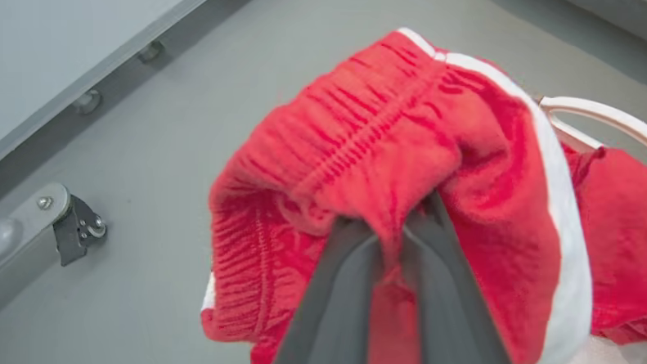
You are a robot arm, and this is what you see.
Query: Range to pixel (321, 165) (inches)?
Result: ~3.7in
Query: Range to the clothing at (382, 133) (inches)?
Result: ~3.7in
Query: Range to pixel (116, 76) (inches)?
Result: ~24.8in
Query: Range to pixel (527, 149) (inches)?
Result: ~3.8in
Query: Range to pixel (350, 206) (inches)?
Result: ~3.4in
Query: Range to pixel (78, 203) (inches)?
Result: ~19.3in
